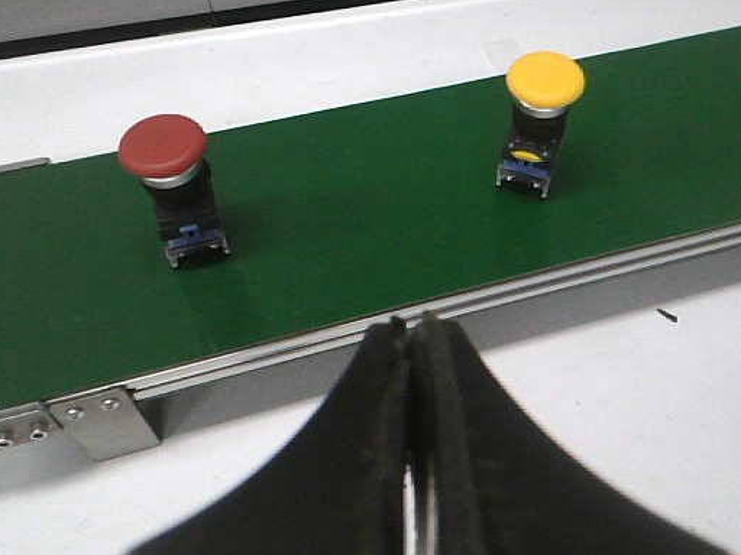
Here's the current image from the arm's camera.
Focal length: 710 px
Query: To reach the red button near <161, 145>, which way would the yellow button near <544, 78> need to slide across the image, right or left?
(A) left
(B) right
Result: (A)
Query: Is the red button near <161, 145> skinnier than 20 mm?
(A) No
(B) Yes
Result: (A)
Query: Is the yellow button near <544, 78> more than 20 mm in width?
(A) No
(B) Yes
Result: (B)
